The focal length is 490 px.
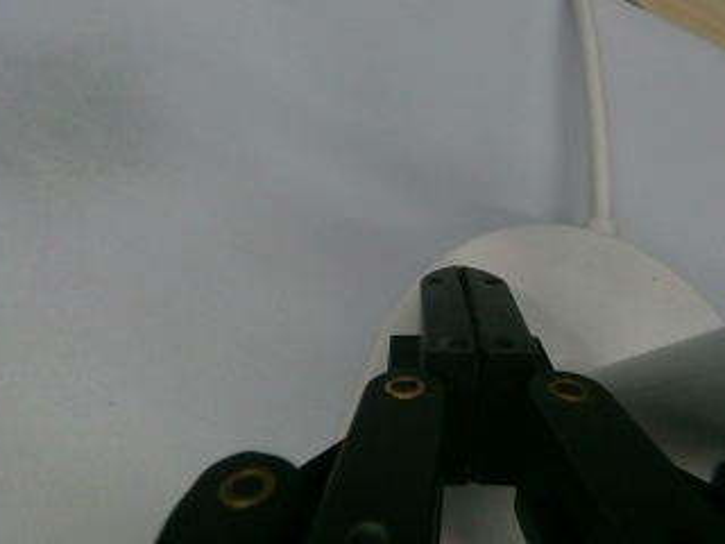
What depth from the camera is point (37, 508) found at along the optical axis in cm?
12.0

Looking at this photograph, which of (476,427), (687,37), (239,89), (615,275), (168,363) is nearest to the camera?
(476,427)

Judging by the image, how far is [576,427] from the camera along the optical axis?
0.192 feet

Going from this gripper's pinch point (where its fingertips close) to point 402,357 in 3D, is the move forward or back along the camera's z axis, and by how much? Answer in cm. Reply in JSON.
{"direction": "back", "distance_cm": 2.5}

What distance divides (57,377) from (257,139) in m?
0.086

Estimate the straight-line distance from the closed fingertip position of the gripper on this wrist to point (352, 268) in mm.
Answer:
42

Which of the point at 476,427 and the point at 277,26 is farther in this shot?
the point at 277,26

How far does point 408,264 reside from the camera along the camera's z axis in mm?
148

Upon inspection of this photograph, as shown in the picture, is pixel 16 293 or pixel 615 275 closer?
pixel 615 275

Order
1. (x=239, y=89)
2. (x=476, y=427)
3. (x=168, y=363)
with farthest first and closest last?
(x=239, y=89), (x=168, y=363), (x=476, y=427)

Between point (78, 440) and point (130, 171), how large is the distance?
0.250 ft

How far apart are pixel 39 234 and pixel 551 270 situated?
13.7 cm

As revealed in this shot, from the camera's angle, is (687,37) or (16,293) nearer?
(16,293)

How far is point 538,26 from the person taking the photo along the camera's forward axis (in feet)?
0.622

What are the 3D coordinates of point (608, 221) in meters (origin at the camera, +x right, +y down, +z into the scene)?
(0.081, -0.017, 0.154)

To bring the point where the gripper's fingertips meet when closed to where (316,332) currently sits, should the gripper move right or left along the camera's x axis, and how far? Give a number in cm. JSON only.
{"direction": "left", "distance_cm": 3.2}

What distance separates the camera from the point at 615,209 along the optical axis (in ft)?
0.528

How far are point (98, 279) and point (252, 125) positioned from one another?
65 mm

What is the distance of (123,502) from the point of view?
0.122 meters

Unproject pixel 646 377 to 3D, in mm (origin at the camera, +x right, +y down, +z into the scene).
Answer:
(38, 14, 62)

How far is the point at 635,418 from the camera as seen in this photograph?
2.65 inches

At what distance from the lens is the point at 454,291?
0.308ft

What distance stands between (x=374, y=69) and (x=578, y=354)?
0.125m

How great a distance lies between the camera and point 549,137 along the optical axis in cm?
17.0

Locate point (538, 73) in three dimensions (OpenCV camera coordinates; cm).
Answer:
(6.6, -7.5, 18.0)

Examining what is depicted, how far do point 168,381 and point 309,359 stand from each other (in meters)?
0.036

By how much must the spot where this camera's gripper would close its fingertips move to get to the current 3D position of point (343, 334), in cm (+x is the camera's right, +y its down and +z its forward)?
(-2.4, 1.1, 2.8)
